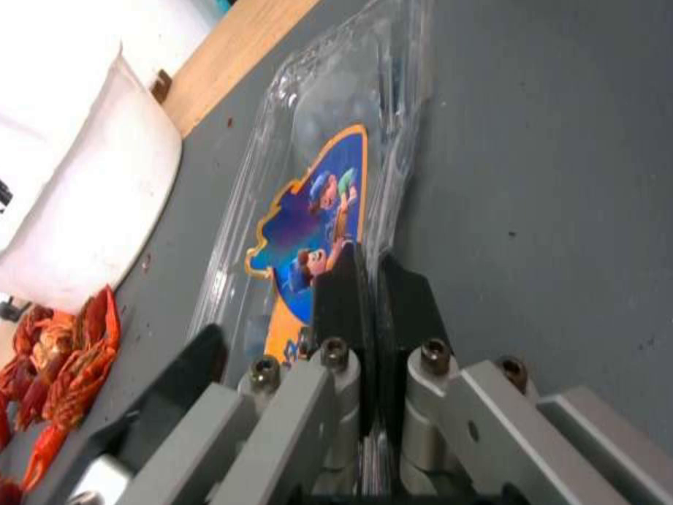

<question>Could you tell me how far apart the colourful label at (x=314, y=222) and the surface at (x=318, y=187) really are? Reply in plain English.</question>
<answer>Just about 0.016 m.</answer>
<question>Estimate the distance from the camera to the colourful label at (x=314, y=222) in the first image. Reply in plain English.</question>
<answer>0.172 m, roughly.</answer>
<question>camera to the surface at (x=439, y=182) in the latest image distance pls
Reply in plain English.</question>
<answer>Estimated at 0.150 m.</answer>
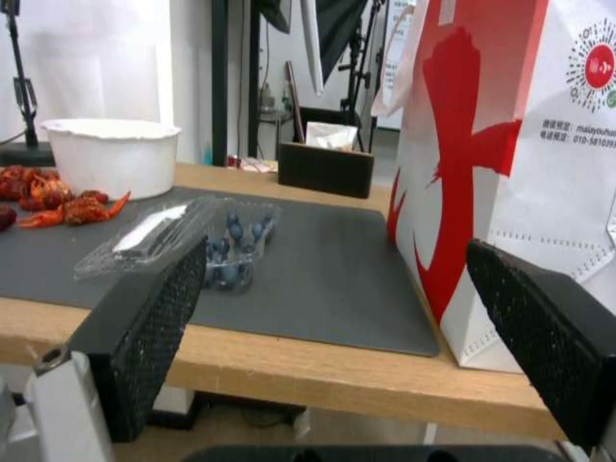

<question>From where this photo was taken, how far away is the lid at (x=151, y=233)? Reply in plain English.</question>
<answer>The camera is 0.374 m from the lid at (x=151, y=233).</answer>
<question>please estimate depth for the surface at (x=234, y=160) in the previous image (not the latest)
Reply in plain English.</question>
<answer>Around 0.290 m.</answer>
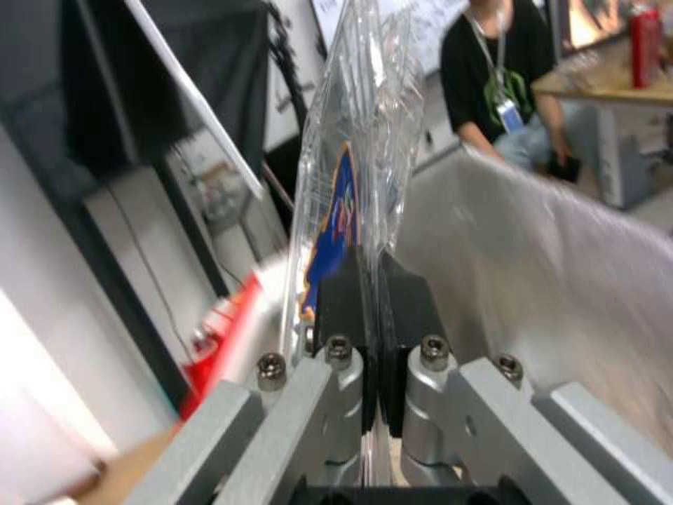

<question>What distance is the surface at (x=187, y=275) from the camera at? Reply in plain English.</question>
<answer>Close to 1.251 m.</answer>
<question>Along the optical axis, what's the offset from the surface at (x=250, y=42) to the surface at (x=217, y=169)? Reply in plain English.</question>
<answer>My estimate is 1.227 m.</answer>
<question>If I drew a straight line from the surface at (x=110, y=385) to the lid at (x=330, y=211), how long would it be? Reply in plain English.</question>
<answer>My estimate is 0.871 m.</answer>
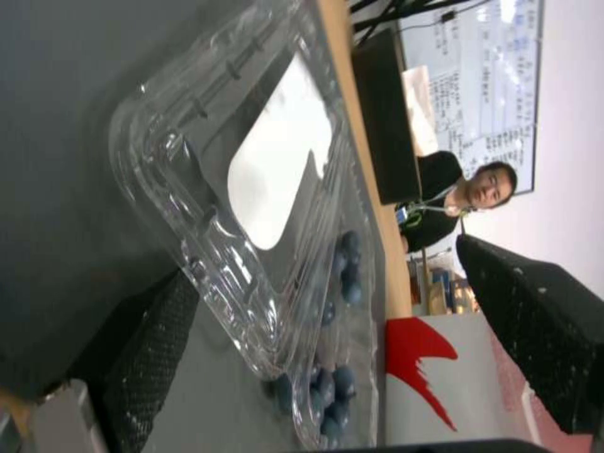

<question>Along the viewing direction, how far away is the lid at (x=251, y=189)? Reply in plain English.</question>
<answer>About 0.175 m from the camera.</answer>
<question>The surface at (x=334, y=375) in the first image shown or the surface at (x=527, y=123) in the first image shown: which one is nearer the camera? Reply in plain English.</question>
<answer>The surface at (x=334, y=375) in the first image shown is the nearer one.</answer>
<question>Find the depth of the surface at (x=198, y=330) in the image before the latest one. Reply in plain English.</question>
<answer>1.186 m, roughly.</answer>
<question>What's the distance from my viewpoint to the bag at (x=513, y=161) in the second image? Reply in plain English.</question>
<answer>Roughly 0.215 m from the viewpoint.</answer>
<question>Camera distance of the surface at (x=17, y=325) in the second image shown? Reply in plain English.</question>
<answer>I'd say 0.267 m.</answer>
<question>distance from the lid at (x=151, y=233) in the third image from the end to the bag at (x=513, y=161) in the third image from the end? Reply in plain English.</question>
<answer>The distance is about 0.372 m.</answer>
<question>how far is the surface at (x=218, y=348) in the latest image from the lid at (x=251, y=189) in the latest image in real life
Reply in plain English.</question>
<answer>About 0.071 m.</answer>
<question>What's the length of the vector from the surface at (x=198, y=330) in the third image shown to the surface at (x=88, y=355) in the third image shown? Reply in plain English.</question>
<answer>I get 0.427 m.</answer>
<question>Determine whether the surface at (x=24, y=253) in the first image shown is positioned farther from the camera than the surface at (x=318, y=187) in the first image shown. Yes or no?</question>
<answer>yes</answer>
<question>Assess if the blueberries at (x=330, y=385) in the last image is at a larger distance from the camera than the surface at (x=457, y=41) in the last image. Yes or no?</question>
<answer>no</answer>
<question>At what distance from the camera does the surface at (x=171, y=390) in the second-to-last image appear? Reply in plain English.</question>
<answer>I'd estimate 0.895 m.</answer>
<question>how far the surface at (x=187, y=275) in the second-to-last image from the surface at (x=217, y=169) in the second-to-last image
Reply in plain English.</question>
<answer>Best guess: 1.227 m.</answer>
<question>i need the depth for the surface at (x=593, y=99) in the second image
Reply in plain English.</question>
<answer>Somewhere near 0.203 m.</answer>
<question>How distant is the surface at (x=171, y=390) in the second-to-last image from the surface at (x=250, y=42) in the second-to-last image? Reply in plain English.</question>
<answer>I'd say 0.840 m.</answer>
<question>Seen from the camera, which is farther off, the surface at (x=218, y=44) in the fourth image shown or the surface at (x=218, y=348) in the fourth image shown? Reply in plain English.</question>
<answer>The surface at (x=218, y=44) in the fourth image shown lies farther out.</answer>
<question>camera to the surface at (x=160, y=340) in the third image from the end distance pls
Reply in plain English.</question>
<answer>I'd say 0.087 m.</answer>
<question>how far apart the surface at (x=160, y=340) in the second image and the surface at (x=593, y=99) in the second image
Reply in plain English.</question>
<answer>Best guess: 0.274 m.</answer>
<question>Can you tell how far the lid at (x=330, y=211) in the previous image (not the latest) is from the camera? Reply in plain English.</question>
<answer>Its depth is about 0.166 m.</answer>
